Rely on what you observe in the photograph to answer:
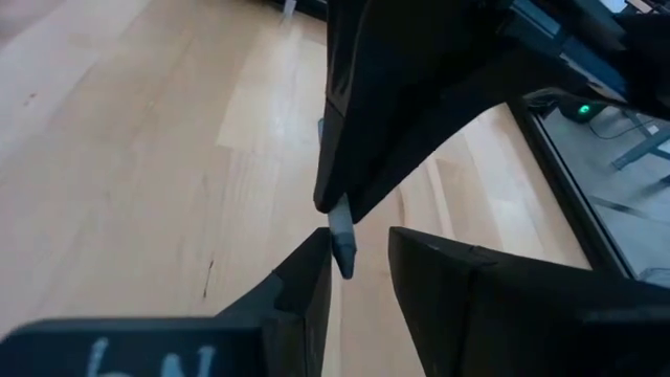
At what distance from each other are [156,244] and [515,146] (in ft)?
1.250

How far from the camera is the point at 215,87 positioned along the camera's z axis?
0.886ft

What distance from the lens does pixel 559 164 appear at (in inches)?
14.50

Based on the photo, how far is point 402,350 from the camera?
0.194 m

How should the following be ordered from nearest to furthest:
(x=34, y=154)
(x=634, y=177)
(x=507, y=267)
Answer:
(x=507, y=267), (x=34, y=154), (x=634, y=177)

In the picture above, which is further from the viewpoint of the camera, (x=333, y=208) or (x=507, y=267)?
(x=333, y=208)

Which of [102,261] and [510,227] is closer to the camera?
[102,261]

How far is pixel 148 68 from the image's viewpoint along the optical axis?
25.6 centimetres

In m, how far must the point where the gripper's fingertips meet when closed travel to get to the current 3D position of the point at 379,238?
0.131

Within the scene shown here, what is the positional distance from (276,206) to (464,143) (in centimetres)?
22.4

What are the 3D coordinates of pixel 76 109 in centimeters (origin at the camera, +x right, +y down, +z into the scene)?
(-16.2, -4.8, 21.1)

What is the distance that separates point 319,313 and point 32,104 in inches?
9.15

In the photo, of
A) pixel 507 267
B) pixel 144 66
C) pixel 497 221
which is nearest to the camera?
pixel 507 267

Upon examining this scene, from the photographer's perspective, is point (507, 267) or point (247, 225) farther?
point (247, 225)

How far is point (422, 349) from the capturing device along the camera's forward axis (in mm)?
87

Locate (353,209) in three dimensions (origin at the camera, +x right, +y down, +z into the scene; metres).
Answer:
(0.006, 0.008, 0.119)

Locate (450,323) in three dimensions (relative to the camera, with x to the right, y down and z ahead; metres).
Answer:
(0.024, 0.028, 0.071)

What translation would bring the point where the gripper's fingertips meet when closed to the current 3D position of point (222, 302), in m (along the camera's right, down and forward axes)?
(-0.069, 0.040, 0.065)

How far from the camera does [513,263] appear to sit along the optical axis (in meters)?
0.065

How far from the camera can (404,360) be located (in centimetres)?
19.0

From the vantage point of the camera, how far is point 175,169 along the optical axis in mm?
211

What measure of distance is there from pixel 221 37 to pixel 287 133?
0.128m

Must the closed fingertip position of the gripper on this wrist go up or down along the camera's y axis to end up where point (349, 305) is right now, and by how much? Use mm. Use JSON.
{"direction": "down", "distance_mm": 50}

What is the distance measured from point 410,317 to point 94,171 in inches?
7.46

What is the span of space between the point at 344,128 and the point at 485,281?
0.191 feet

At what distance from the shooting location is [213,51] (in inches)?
11.68

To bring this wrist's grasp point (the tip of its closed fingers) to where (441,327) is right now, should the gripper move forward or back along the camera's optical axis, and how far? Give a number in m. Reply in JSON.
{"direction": "back", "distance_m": 0.034}
